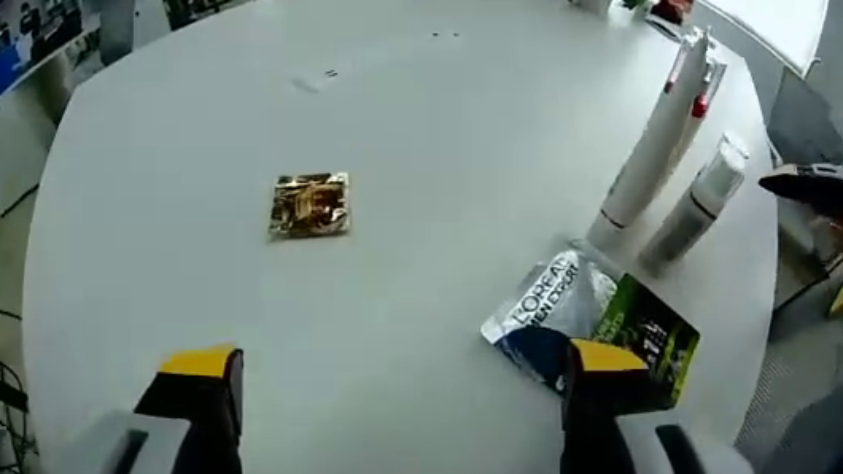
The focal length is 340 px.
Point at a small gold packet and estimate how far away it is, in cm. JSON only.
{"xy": [310, 204], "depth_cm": 27.0}
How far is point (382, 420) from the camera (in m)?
0.162
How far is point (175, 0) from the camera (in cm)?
221.3
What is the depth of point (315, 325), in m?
0.203
